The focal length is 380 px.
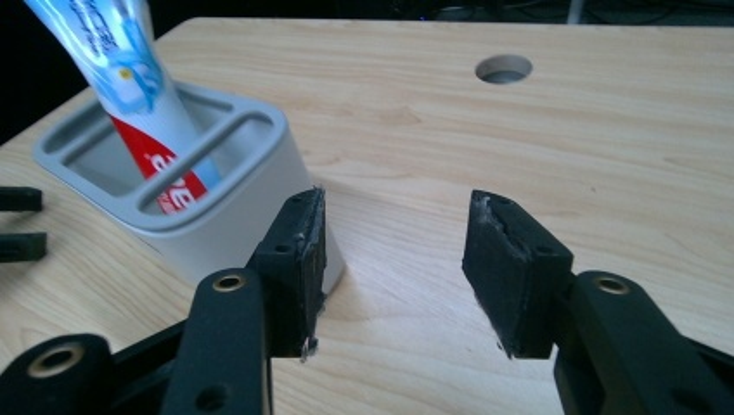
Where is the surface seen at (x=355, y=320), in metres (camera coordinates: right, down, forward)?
(-0.006, 0.066, 0.220)

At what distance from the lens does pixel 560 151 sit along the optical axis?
0.874 feet

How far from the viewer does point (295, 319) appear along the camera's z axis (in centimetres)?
7.7

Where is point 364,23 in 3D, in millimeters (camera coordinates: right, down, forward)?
(-2, -226, 461)

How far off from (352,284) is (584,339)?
0.180 m

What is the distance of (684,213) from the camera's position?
0.217 m

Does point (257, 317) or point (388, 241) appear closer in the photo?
point (257, 317)

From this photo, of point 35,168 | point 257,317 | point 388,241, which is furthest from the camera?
point 35,168

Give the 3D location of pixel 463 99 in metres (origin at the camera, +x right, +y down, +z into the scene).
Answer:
(0.084, -0.094, 0.327)

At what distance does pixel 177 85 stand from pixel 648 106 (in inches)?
12.58

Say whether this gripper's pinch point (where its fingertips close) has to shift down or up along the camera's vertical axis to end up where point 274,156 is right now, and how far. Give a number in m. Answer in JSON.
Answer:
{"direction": "up", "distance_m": 0.027}

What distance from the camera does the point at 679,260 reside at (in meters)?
0.201

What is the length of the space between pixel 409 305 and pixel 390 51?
29.1cm

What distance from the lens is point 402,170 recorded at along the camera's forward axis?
288 mm

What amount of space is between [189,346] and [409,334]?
6.64 inches

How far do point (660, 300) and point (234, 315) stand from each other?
0.217 metres

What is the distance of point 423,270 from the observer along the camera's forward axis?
0.231 meters

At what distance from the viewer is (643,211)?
223 millimetres

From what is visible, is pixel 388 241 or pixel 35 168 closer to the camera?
pixel 388 241

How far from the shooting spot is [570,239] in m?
0.223

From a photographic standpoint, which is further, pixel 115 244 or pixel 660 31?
pixel 660 31

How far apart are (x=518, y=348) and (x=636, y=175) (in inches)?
8.72

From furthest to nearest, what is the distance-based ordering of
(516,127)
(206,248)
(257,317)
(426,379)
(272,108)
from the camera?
(516,127) > (426,379) > (272,108) > (206,248) > (257,317)

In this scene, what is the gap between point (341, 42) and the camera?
17.35 inches

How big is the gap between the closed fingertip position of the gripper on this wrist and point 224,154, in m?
0.107

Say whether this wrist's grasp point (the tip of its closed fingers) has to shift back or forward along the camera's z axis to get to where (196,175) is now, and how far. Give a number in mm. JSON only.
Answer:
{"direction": "forward", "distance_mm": 56}

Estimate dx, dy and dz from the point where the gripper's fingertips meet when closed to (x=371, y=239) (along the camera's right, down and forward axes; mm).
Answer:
(-5, 15, 142)
